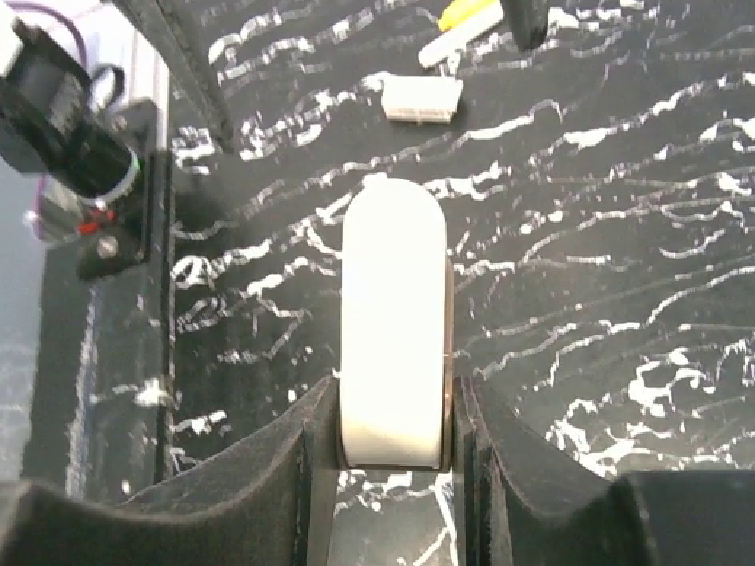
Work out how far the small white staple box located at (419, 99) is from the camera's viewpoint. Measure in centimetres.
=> 44.6 cm
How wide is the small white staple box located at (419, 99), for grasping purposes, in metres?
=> 0.036 m
